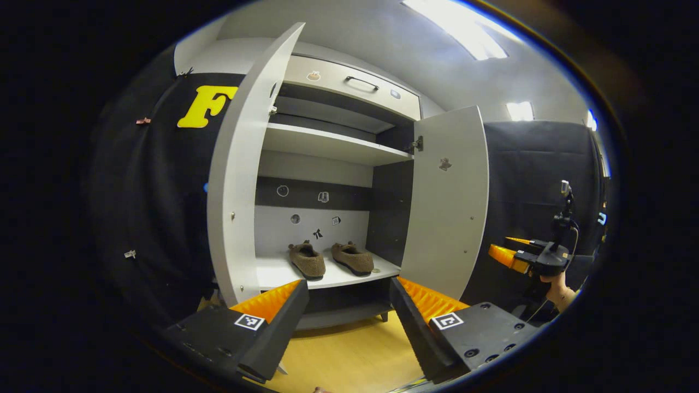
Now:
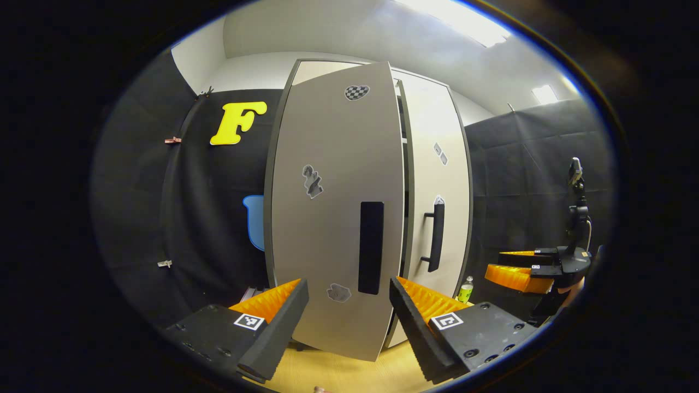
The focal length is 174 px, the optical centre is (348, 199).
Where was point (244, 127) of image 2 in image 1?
[214, 112]
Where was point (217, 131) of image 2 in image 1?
[186, 114]
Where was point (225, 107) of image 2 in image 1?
[199, 89]
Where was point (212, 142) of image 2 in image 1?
[179, 124]
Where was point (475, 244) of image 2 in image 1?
hidden
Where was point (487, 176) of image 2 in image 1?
hidden
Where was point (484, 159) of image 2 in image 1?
hidden
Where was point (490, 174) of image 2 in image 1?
hidden
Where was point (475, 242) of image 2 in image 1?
hidden
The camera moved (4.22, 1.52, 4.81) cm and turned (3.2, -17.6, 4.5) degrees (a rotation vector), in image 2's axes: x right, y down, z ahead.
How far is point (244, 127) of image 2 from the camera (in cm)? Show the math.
Match in image 1: (214, 112)
Lens distortion: too large to triangulate
Depth by eye ≈ 79.5 cm
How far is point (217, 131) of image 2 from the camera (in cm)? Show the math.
Match in image 1: (186, 114)
Lens distortion: too large to triangulate
Depth by eye ≈ 72.4 cm
